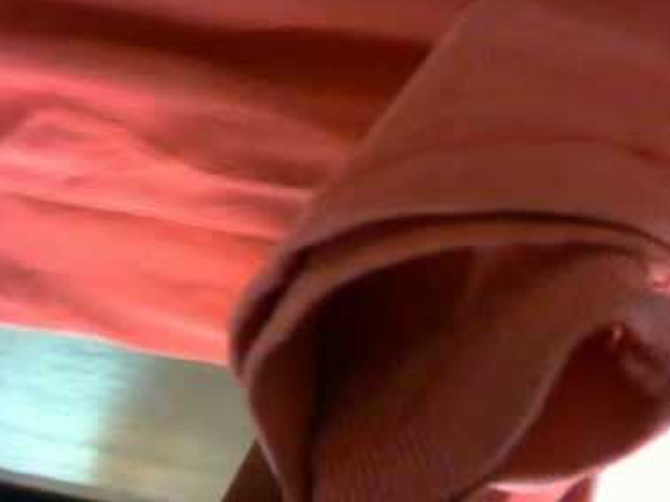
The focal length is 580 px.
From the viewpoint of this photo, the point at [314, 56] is 14 centimeters away.
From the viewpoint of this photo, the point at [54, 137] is 16 centimeters away.
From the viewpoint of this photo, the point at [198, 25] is 14 centimeters away.
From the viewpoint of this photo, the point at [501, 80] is 11 centimeters away.
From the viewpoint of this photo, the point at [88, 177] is 17 centimeters away.
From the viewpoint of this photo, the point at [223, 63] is 14 centimeters away.
